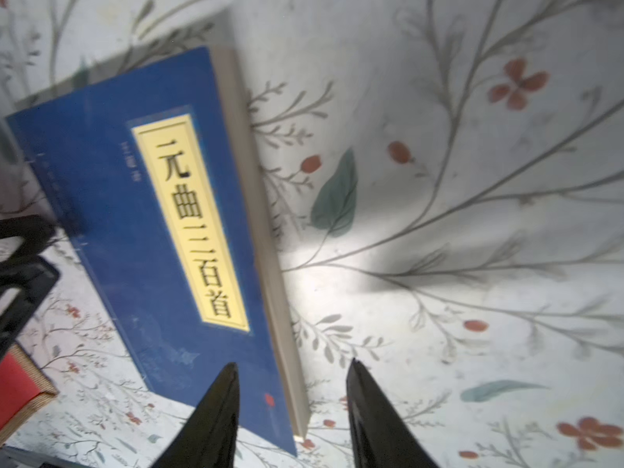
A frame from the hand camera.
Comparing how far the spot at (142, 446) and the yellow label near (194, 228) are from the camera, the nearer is the yellow label near (194, 228).
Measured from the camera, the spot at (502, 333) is 4.4 inches away.
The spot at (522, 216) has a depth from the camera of 3.6 inches.
